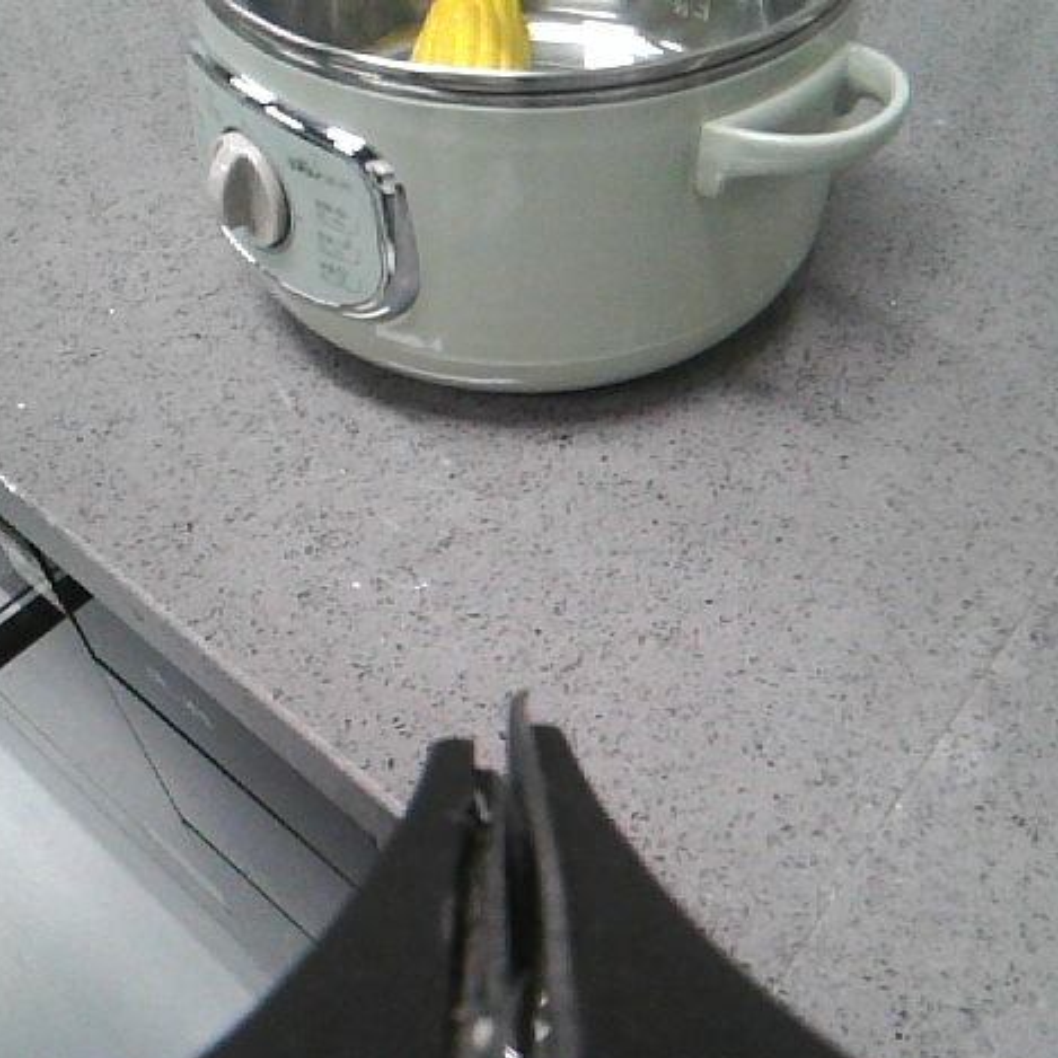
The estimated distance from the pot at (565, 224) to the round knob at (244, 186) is 10.9 cm.
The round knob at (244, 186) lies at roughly 37.0 cm from the camera.
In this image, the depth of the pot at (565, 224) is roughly 34.8 cm.
